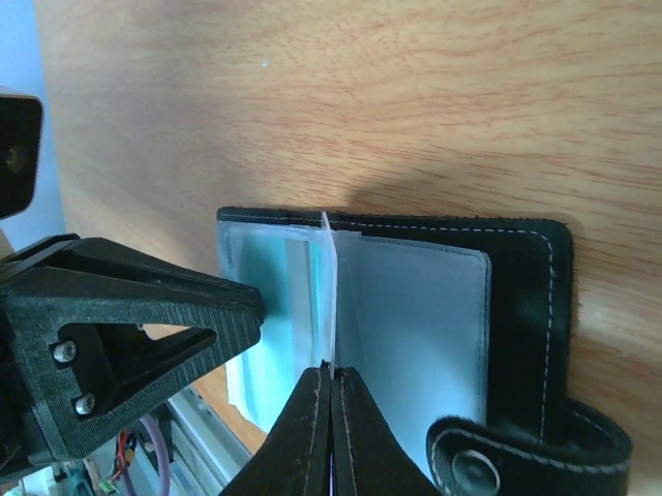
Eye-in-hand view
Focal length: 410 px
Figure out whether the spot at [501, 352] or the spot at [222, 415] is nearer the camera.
the spot at [501, 352]
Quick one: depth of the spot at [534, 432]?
9.6 cm
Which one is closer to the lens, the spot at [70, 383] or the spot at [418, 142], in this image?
the spot at [418, 142]
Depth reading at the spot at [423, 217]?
11.3 cm
